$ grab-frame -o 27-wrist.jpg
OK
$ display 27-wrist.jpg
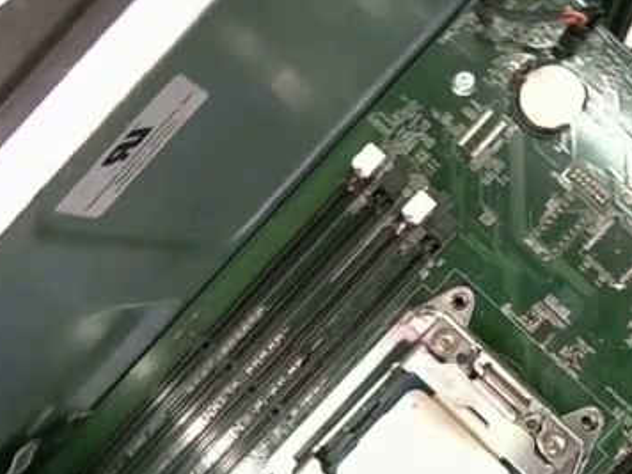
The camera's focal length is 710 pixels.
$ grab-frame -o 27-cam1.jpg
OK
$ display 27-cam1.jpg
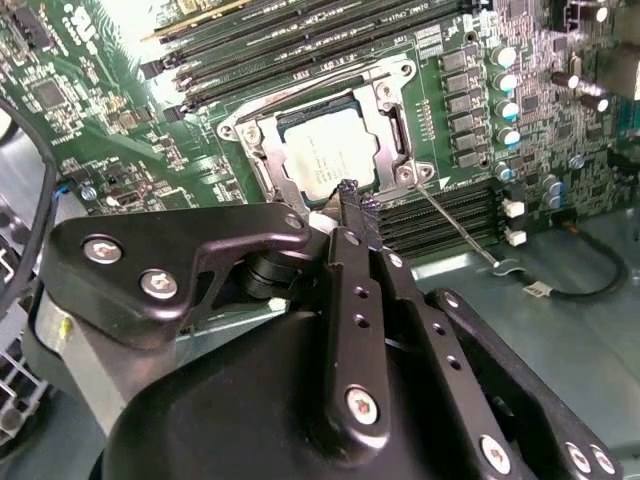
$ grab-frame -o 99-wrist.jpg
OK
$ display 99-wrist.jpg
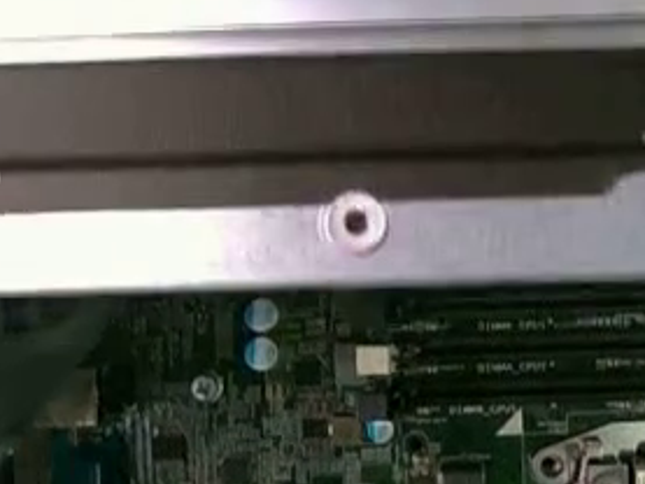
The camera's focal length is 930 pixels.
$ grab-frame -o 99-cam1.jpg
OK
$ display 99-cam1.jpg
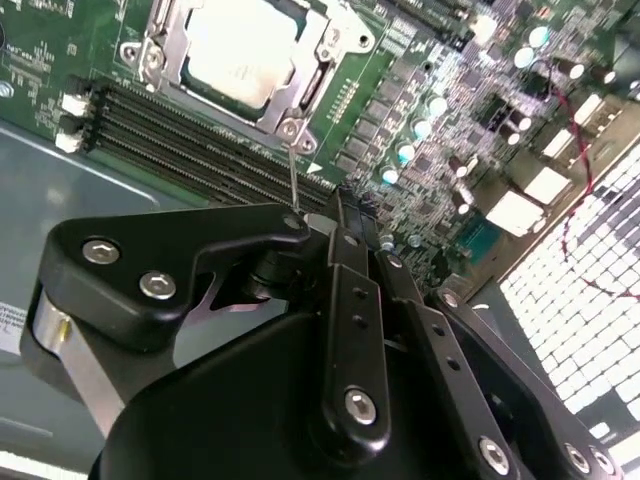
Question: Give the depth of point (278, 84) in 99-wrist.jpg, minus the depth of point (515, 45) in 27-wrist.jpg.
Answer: -149 millimeters

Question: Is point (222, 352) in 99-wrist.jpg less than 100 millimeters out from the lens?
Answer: No

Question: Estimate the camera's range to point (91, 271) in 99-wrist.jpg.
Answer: 77 millimeters

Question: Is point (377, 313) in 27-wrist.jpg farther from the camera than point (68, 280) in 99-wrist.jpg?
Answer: Yes

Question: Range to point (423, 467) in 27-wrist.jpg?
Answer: 212 millimeters

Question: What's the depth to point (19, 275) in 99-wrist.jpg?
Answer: 78 millimeters

